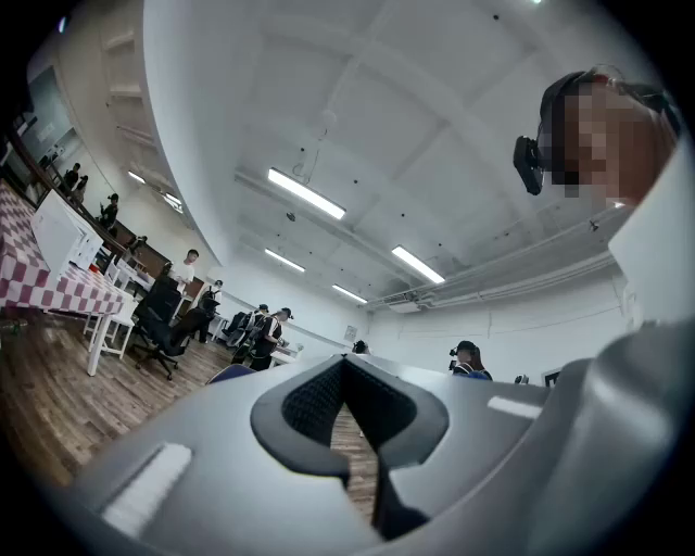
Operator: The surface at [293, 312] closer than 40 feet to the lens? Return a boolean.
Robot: true
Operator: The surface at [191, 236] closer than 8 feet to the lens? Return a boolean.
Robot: false
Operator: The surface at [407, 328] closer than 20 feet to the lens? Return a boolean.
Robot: true
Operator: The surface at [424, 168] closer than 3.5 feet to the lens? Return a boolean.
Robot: false
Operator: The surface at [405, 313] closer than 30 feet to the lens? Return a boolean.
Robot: true
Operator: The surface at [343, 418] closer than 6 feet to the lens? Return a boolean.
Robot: false
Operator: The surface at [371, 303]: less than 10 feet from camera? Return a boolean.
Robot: false
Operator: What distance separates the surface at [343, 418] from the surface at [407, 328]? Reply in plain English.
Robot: I'd say 10.3 feet.
